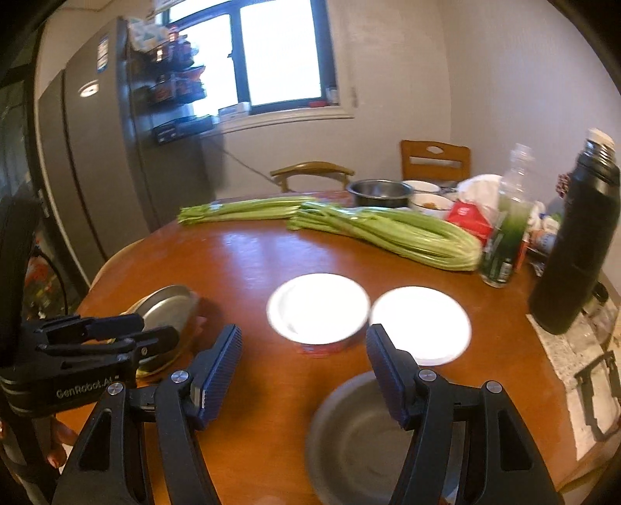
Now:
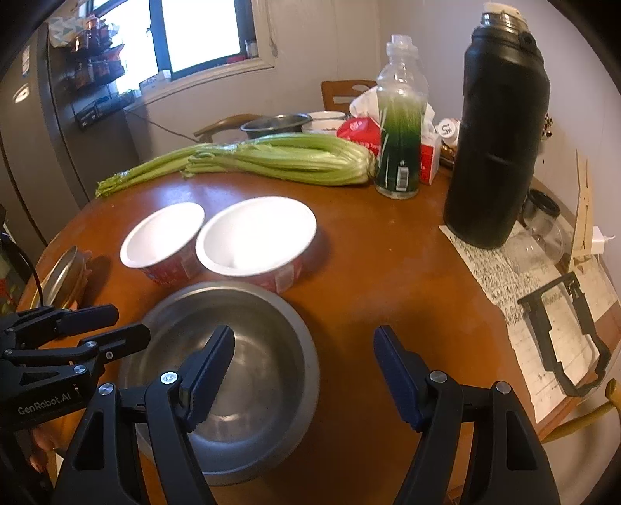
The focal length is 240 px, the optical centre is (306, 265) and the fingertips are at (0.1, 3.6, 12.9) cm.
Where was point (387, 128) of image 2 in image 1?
[504, 229]
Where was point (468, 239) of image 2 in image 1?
[547, 328]
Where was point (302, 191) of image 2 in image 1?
[421, 272]
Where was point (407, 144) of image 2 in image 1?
[515, 244]
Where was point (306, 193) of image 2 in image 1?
[425, 274]
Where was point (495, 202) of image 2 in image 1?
[571, 301]
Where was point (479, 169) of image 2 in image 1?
[566, 275]
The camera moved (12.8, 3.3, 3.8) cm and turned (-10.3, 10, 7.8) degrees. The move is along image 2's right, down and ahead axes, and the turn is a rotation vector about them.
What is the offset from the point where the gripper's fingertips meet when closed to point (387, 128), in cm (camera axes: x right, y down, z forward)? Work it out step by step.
In image 1: (504, 229)
Lens distortion: too large to triangulate
Depth by eye ≈ 25.7 cm
Right of the camera ≈ 10.3 cm
Down from the camera ≈ -17.4 cm
From the fingertips = (right, down, depth) - fingertips = (10.3, -17.4, 25.7) - (0.1, 3.6, 12.9) = (10.2, -21.0, 12.8) cm
Between the fingers? no
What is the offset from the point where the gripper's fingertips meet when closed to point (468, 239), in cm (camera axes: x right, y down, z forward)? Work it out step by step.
In image 1: (547, 328)
Lens distortion: too large to triangulate
Depth by eye ≈ 24.1 cm
Right of the camera ≈ 19.6 cm
Down from the camera ≈ -3.1 cm
From the fingertips = (right, down, depth) - fingertips = (19.6, -3.1, 24.1) - (0.1, 3.6, 12.9) = (19.5, -6.7, 11.2) cm
Between the fingers? no
